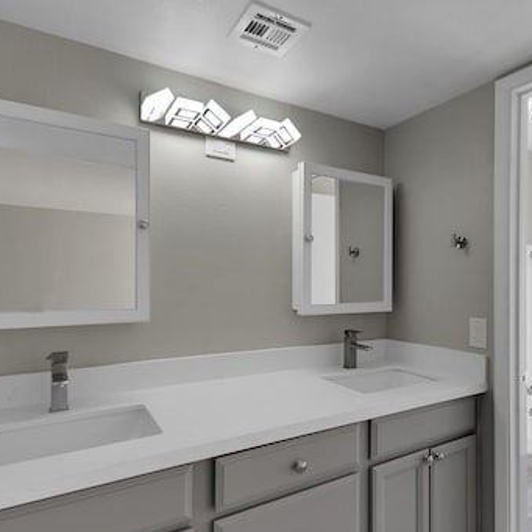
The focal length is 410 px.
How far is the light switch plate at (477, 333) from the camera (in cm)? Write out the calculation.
Opposite edges: (478, 317), (478, 348)
Actual span ≈ 13.6 cm
Span in pixels = 348 − 317 = 31 px
Distance from the camera = focal length × actual span / span in pixels = 410 × 13.6 / 31 = 179.9 cm
